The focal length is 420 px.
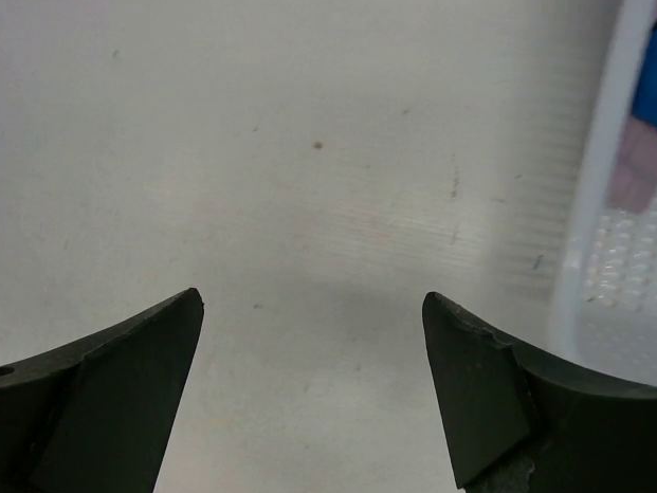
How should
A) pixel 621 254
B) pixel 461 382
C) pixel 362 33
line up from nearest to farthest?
pixel 461 382 < pixel 621 254 < pixel 362 33

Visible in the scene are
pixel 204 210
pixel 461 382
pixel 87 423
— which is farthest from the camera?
pixel 204 210

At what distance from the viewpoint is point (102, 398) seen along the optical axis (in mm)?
85

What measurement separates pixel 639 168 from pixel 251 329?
31.0 centimetres

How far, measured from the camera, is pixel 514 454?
77mm

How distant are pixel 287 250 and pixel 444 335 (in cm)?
23.0

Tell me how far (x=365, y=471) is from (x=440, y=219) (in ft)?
0.69

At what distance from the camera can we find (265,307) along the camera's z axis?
0.34 m

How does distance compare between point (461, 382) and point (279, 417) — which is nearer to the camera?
point (461, 382)

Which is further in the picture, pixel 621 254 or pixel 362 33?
pixel 362 33

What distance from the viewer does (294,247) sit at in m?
0.34

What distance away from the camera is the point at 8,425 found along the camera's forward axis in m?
0.06

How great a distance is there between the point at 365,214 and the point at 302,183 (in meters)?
0.06

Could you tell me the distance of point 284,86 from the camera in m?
0.34

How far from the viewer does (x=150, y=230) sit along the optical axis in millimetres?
365

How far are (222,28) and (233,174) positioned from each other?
12.5 cm

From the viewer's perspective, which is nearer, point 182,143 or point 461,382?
point 461,382

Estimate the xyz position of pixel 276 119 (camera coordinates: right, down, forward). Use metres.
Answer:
(-0.043, -0.105, 0.343)

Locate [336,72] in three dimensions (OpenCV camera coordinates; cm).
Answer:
(0.7, -13.9, 33.4)

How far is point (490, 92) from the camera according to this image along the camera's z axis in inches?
12.23

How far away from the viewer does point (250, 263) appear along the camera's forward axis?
1.138 ft

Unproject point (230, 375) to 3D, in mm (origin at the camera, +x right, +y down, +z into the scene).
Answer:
(-84, 110, 350)

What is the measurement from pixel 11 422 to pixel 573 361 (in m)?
0.33
